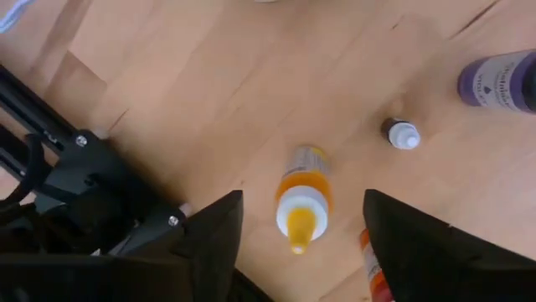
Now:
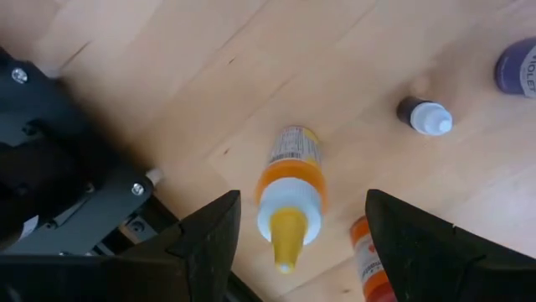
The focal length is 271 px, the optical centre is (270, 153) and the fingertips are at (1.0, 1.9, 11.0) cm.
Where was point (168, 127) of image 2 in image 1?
[194, 167]
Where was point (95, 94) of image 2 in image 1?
[135, 148]
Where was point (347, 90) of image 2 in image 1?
[336, 117]
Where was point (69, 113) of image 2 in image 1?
[116, 165]
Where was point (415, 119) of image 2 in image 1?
[392, 137]
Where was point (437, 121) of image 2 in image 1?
[406, 138]
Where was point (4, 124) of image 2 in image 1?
[71, 179]
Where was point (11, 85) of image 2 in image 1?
[75, 149]
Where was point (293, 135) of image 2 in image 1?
[302, 153]
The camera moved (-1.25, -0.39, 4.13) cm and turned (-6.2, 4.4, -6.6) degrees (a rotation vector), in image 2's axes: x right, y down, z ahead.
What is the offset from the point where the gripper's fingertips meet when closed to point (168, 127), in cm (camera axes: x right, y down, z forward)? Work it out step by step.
Same point in image 1: (194, 167)
Lens distortion: small
Without the rotation = (194, 167) rotated by (6.2, -4.4, 6.6) degrees = (171, 127)
Parallax in x = 171 - 168 = 3 px, too small to triangulate
Depth by eye ≈ 21.4 cm
Right of the camera = (x - centre x) × depth / focal length = (168 - 270) × 21.4 / 271 = -8.1 cm
Down from the camera = (y - centre y) × depth / focal length = (127 - 153) × 21.4 / 271 = -2.1 cm
From the fingertips = (right, down, depth) - fingertips = (-8.1, -2.1, 21.4) - (1.0, 1.9, 11.0) = (-9.1, -4.0, 10.4) cm
Would closing now pinch that exact spot? no
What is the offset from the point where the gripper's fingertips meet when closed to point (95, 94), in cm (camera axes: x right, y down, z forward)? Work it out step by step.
Same point in image 1: (135, 148)
Lens distortion: small
Without the rotation = (135, 148) rotated by (6.2, -4.4, 6.6) degrees = (110, 100)
Parallax in x = 110 - 95 = 15 px
Pixels from centre = 110 - 270 = -160 px
Depth = (focal length × move right - pixels from centre × move ahead) / parallax = (271 × (-1.25) - (-160) × 4.13) / 15 = (-338.75 - (-660.8)) / 15 = 322.05 / 15 = 21.5 cm
Right of the camera ≈ -14.0 cm
Down from the camera ≈ -4.8 cm
From the fingertips = (right, down, depth) - fingertips = (-14.0, -4.8, 21.5) - (1.0, 1.9, 11.0) = (-15.0, -6.7, 10.5) cm
Would closing now pinch that exact spot? no
